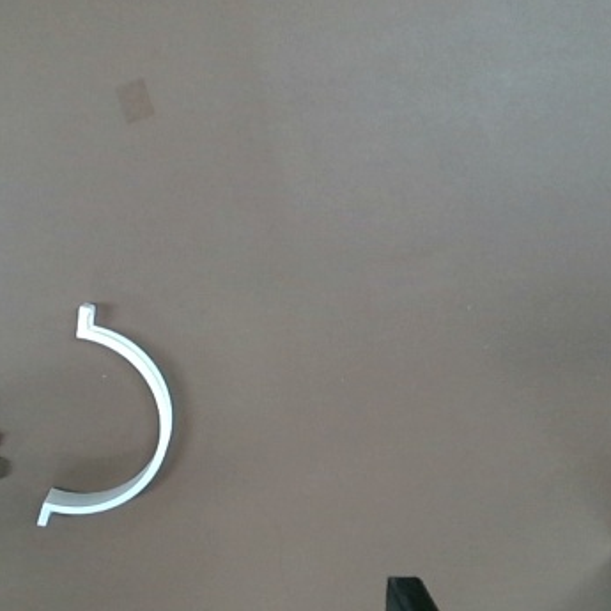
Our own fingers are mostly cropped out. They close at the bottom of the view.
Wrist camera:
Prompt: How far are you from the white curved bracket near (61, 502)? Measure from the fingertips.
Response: About 43.7 centimeters.

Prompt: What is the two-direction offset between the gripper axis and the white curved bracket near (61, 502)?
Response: Left by 13.2 centimeters / down by 11.1 centimeters.

